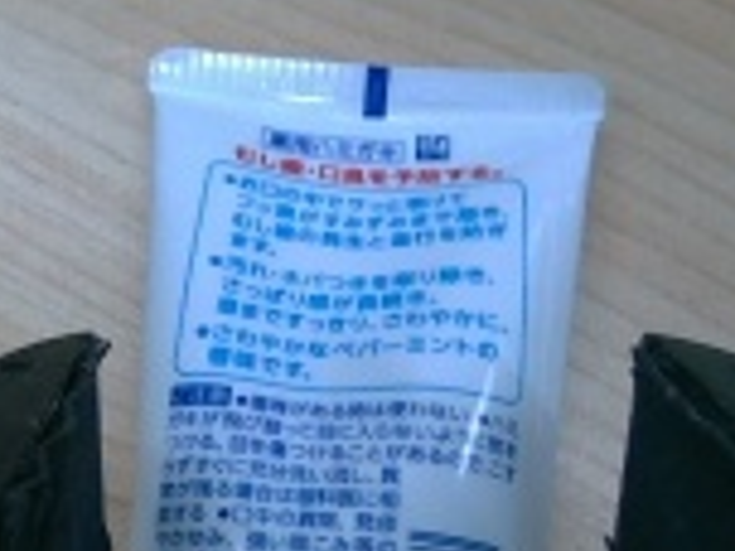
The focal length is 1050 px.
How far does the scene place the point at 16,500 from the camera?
7.1 cm

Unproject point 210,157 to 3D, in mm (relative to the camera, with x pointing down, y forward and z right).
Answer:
(-16, 139, -21)

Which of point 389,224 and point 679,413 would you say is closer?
point 679,413

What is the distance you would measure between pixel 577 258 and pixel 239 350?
0.152 feet

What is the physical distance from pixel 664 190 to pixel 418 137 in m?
0.037

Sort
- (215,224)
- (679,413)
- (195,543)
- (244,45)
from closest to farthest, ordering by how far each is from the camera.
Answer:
(679,413), (195,543), (215,224), (244,45)

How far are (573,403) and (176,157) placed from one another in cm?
6.2

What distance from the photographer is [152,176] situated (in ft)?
0.459

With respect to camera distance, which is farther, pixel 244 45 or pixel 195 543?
pixel 244 45

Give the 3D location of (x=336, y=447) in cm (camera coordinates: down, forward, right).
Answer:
(2.0, 11.9, -0.4)

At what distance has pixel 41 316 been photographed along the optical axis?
0.465 feet

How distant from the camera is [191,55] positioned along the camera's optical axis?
0.147 m

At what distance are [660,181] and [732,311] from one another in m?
0.021

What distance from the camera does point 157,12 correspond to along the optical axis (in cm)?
15.5

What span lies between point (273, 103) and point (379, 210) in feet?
0.073

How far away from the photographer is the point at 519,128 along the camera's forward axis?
14.2cm

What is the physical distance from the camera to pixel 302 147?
0.139 m

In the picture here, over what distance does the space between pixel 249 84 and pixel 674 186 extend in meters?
0.061

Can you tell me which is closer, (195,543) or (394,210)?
(195,543)

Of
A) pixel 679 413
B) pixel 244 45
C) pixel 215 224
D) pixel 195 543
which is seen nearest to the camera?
pixel 679 413

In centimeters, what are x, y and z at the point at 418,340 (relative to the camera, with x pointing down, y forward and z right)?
(0.8, 12.5, 0.6)

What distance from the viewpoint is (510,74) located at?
14.5cm

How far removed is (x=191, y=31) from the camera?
155 mm
